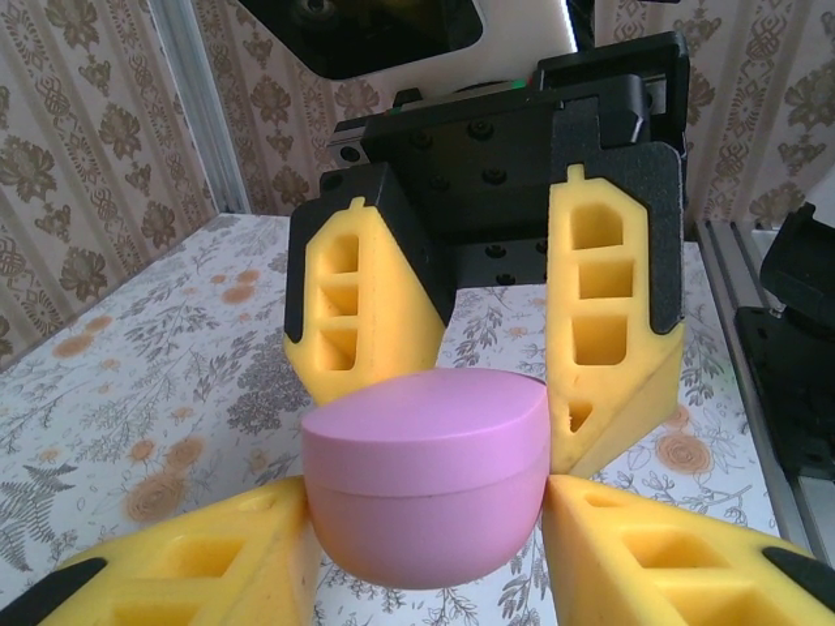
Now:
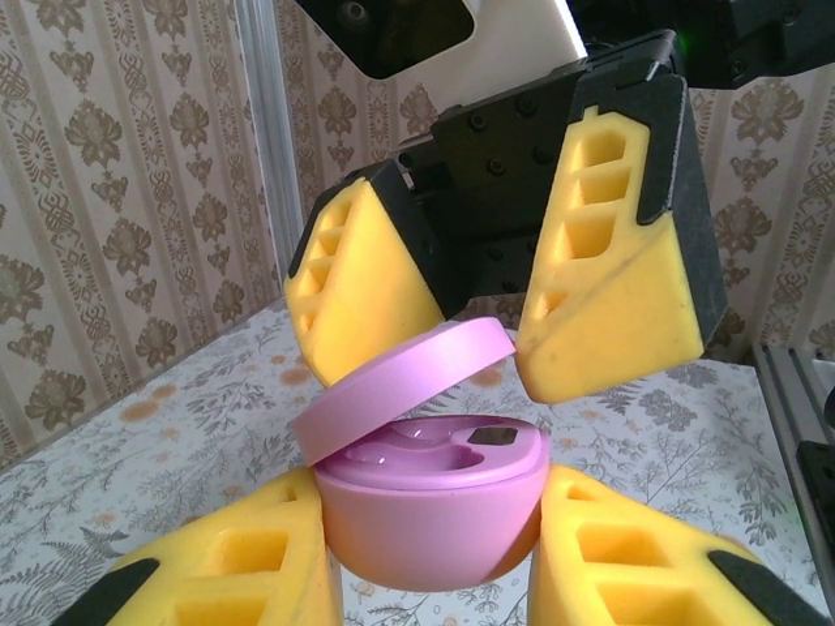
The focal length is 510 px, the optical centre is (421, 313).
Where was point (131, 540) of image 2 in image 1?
[79, 472]
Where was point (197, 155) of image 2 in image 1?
[90, 58]
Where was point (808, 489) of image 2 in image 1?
[743, 350]
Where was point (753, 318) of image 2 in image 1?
[696, 194]
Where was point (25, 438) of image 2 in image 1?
out of view
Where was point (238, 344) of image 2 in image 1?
[174, 268]
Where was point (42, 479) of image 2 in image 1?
out of view
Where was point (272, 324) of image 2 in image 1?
[208, 244]
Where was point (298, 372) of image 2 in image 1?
[240, 289]
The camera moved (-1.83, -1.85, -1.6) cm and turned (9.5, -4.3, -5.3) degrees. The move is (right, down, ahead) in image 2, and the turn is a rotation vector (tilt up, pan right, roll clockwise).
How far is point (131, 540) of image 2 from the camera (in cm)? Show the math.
Same point in image 1: (79, 472)
Lens distortion: small
Without the rotation = (79, 472) rotated by (-9.5, 4.3, 5.3) degrees = (96, 528)
Shift in x = 96 - 131 = -35 px
Pixels from centre = 96 - 421 = -325 px
Depth = (focal length * move right - pixels from centre * move ahead) / shift = (510 * (-1.83) - (-325) * (-1.6)) / (-35) = (-933.3 - 520) / (-35) = -1453.3 / (-35) = 41.5 cm
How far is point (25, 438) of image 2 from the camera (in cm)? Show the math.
Same point in image 1: out of view, so can't triangulate
Depth by eye ~ 55.1 cm
